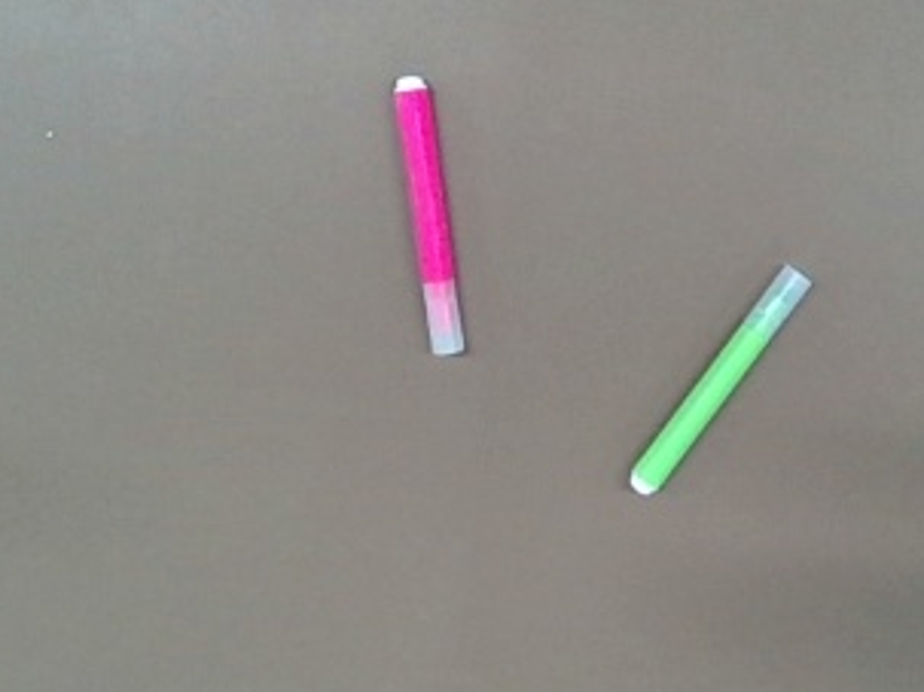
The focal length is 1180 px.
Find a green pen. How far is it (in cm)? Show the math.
Pixel: (776, 306)
Edge pixels: (638, 491), (799, 273)
Size in pixels = sqrt((799 - 638)^2 + (491 - 273)^2) = 271 px
Real size ≈ 13.2 cm
Depth = focal length * real size / size in pixels = 1180 * 13.2 / 271 = 57.5 cm
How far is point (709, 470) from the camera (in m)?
0.59
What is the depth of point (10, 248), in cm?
57.7
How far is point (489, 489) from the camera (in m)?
0.59
